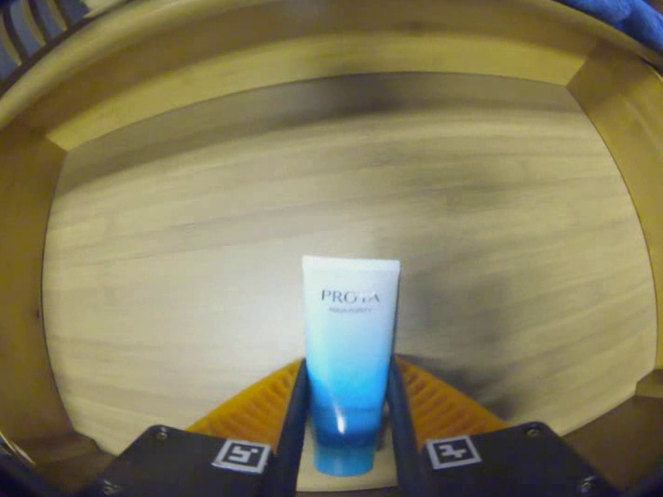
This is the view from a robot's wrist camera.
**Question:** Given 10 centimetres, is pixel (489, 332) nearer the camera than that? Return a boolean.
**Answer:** False

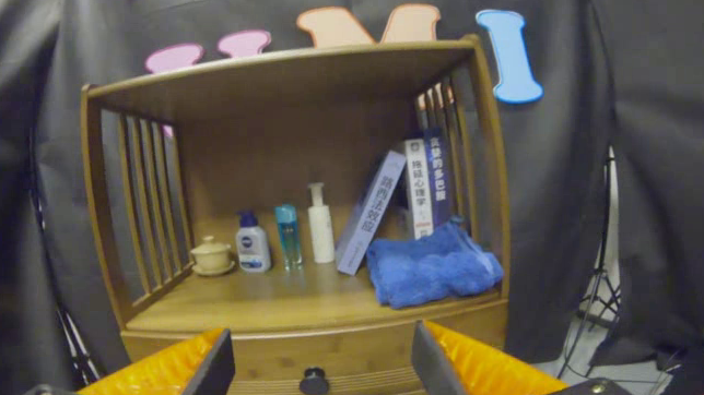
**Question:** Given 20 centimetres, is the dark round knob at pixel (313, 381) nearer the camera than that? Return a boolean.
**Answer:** False

